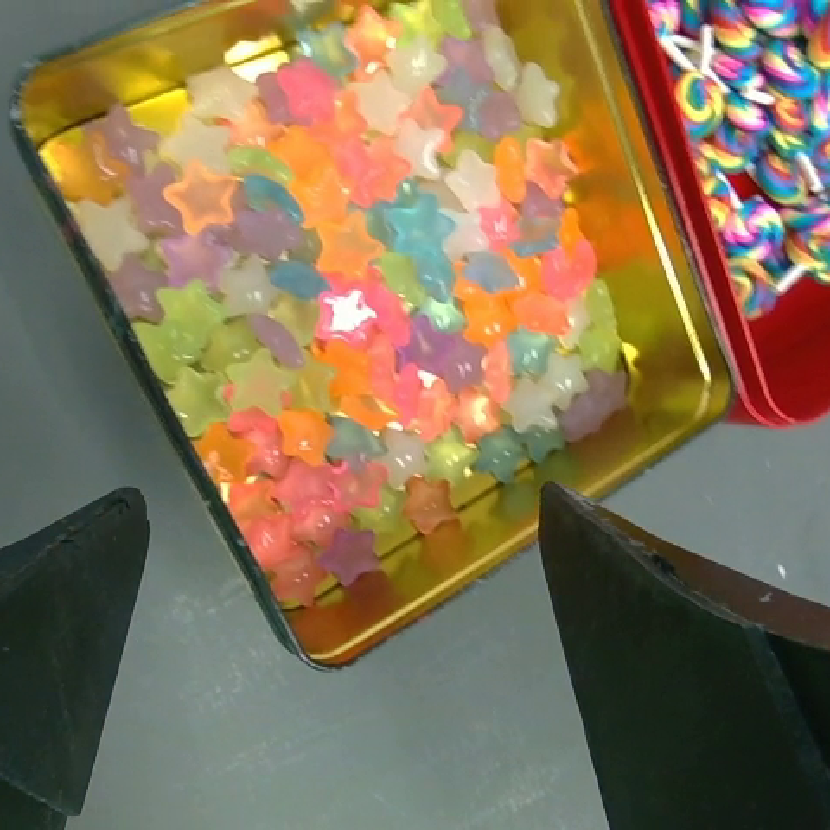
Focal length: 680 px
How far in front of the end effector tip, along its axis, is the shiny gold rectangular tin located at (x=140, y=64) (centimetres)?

~11.1cm

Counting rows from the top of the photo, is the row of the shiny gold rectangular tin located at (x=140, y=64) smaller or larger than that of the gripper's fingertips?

smaller

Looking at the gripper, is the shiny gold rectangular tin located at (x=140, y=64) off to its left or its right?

left

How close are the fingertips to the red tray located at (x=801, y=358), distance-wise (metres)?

~0.229m

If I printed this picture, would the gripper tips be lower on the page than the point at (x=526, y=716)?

no

